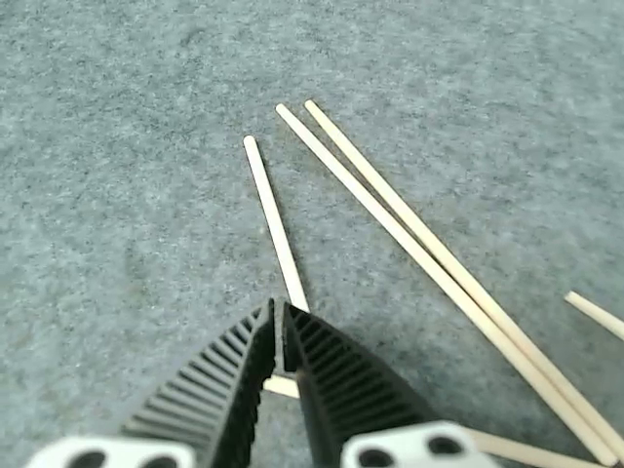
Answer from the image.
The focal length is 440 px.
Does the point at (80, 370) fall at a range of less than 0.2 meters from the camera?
Yes
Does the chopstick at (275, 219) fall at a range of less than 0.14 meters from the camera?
No
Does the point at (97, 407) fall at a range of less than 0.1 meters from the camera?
No
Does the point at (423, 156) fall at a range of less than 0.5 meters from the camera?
Yes
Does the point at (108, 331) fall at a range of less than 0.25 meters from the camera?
Yes
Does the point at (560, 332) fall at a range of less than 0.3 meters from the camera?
Yes
